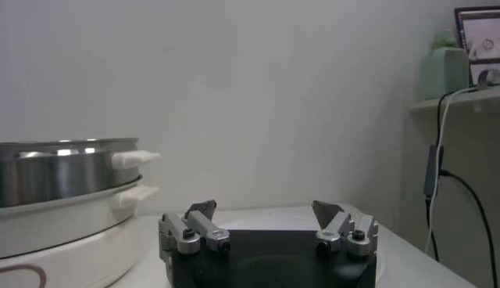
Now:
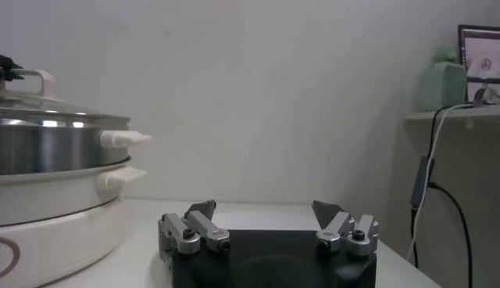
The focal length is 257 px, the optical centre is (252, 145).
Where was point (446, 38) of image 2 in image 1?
[443, 24]
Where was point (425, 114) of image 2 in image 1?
[430, 102]
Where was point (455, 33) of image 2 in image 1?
[452, 17]
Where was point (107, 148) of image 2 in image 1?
[118, 169]
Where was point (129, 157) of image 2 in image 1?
[140, 176]
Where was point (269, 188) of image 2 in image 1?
[280, 191]
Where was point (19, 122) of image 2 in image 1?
[36, 154]
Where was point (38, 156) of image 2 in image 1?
[56, 184]
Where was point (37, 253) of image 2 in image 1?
[63, 275]
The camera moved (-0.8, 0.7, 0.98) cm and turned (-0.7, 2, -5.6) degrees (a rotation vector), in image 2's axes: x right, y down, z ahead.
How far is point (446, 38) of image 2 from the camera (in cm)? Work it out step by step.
Same point in image 1: (443, 24)
Lens distortion: small
Without the rotation = (443, 24) rotated by (0.7, -2, 5.6) degrees = (441, 42)
Shift in x = 441 - 446 = -5 px, too small to triangulate
Depth ≈ 80.7 cm
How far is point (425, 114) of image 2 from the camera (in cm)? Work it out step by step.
Same point in image 1: (430, 102)
Lens distortion: small
Without the rotation = (430, 102) rotated by (0.7, -2, 5.6) degrees = (421, 117)
Shift in x = 421 - 425 = -4 px, too small to triangulate
Depth ≈ 74.1 cm
